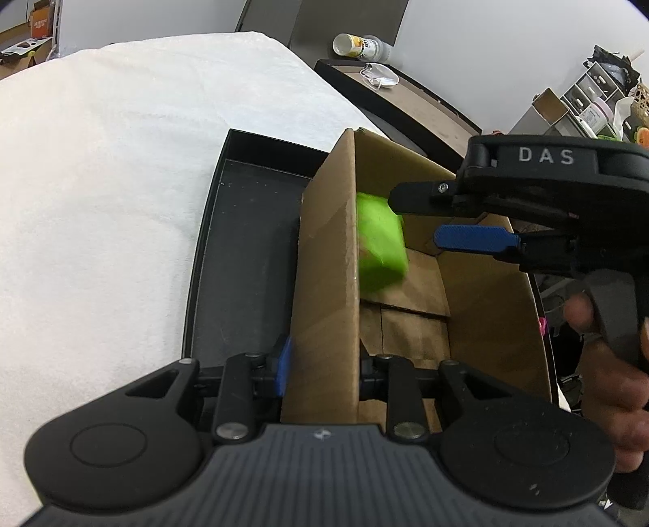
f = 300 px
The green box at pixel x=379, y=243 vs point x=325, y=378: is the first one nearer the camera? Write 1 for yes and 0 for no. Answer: 0
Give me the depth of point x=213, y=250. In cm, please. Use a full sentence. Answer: Relative to the camera, point x=213, y=250 sits at a depth of 21.6 centimetres.
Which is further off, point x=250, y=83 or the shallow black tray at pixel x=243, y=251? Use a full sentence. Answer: Seen from the camera, of point x=250, y=83 and the shallow black tray at pixel x=243, y=251 the further one is point x=250, y=83.
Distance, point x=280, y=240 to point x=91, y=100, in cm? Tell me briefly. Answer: Between point x=280, y=240 and point x=91, y=100, the distance is 29.1 centimetres.
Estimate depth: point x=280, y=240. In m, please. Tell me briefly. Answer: Point x=280, y=240 lies at roughly 0.246 metres from the camera.
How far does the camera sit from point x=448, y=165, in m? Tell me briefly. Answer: Looking through the camera, point x=448, y=165 is about 0.483 metres away.
